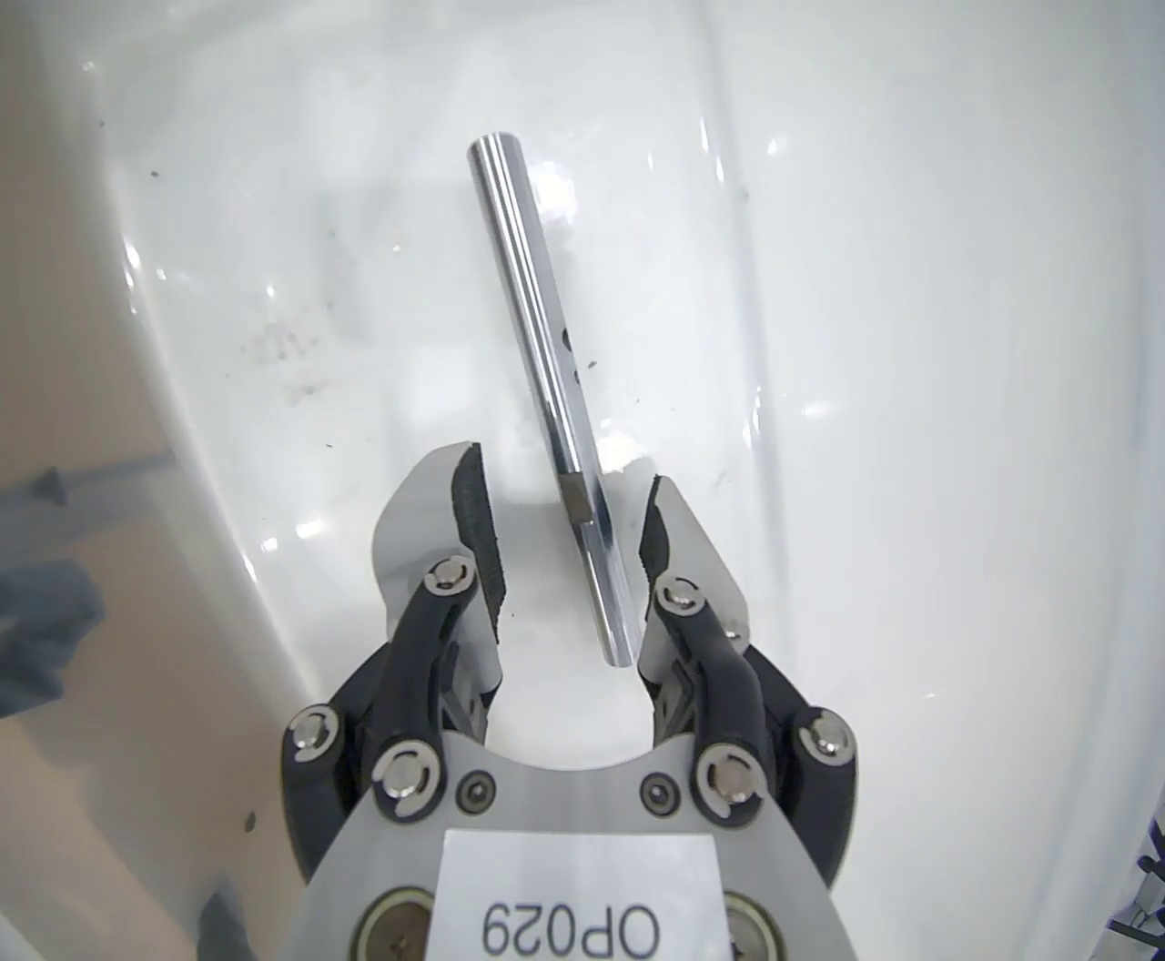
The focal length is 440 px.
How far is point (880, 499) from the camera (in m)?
0.141
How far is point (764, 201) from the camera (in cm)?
11.8
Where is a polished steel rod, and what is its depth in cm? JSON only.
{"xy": [531, 300], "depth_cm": 10.8}
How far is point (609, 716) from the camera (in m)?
0.157
